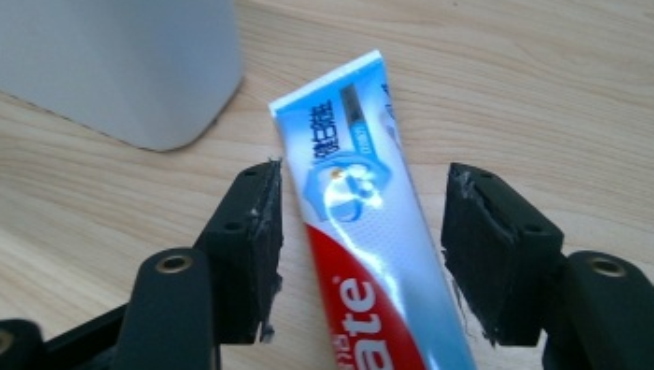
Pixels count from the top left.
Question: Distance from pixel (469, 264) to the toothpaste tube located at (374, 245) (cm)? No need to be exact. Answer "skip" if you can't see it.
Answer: 5

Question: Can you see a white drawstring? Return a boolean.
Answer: False

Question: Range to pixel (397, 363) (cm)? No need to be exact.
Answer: 11

